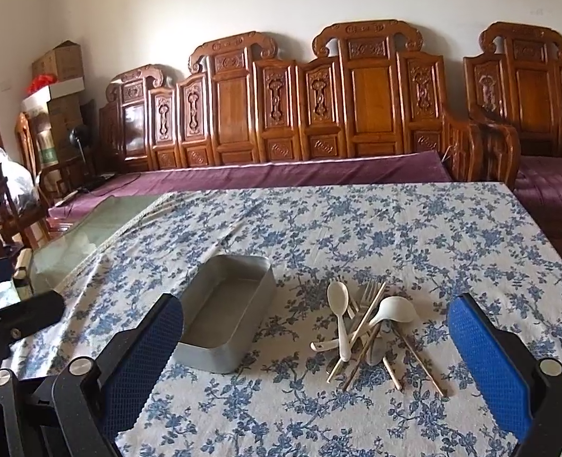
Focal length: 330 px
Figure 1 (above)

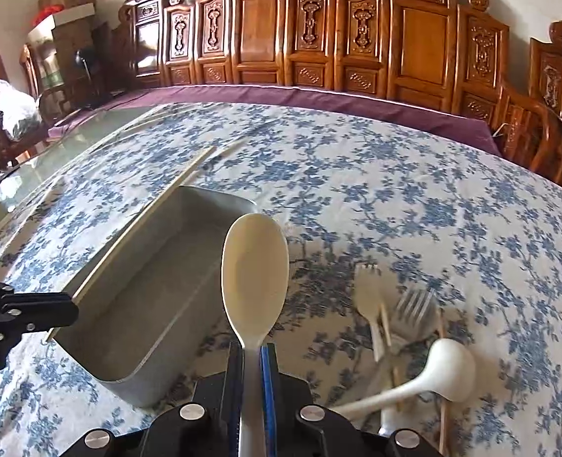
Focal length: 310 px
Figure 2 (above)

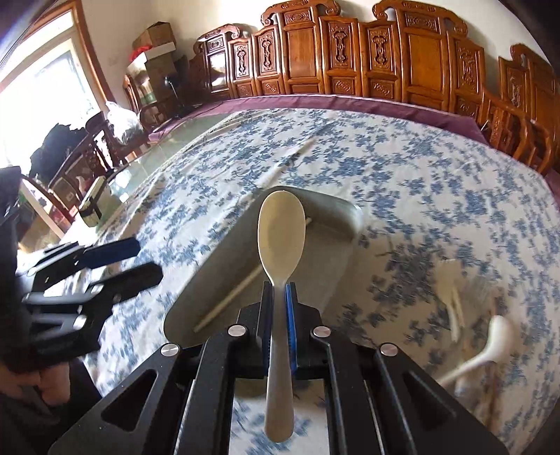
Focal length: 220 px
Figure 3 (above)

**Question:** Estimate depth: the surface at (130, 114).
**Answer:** 128.9 cm, roughly.

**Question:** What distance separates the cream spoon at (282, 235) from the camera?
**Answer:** It's about 14.0 cm away.

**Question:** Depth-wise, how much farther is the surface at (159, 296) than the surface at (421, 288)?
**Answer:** 6.2 cm more distance.

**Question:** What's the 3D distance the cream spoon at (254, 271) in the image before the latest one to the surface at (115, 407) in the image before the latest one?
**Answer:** Approximately 17.8 cm.

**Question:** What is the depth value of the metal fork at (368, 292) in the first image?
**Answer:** Estimated at 49.7 cm.

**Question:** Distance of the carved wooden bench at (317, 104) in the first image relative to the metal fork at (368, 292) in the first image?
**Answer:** Around 119.0 cm, point to point.

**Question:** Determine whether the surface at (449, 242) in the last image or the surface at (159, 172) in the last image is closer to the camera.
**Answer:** The surface at (449, 242) in the last image is closer to the camera.

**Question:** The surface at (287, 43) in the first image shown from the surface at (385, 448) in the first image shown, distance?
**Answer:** About 165.1 cm.

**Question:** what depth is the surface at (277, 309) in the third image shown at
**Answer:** Somewhere near 11.3 cm.

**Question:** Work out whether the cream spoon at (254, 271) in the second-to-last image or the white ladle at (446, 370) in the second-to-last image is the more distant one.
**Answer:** The white ladle is the farther one.

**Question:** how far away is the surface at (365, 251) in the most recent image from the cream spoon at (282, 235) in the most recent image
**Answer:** Estimated: 13.8 cm.

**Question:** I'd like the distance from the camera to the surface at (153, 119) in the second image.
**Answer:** I'd estimate 67.8 cm.

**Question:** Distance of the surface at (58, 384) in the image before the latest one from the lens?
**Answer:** That's 19.7 cm.

